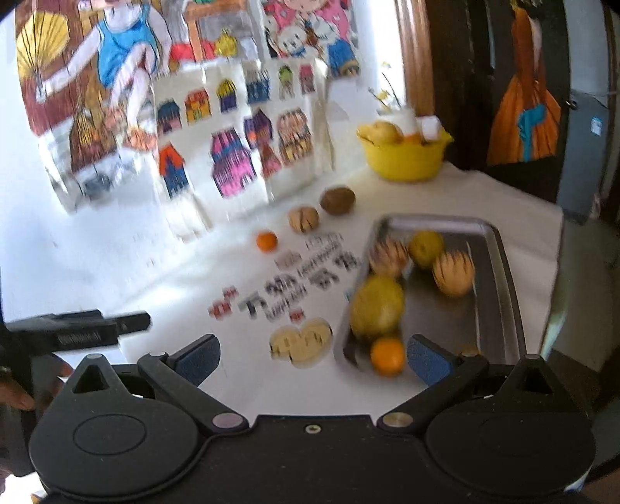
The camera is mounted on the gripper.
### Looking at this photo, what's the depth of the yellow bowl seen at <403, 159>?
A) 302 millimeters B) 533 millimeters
B)

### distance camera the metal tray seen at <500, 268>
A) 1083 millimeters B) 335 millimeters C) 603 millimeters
B)

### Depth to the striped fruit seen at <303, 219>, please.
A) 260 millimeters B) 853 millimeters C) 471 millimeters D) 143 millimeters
C)

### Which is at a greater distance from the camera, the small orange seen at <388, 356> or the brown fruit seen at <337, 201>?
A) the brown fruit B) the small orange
A)

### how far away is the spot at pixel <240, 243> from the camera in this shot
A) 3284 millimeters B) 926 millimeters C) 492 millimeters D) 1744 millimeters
C)

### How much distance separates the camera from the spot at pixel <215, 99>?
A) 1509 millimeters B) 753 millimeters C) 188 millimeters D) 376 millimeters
D)

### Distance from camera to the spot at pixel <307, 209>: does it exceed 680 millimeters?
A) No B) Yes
A)

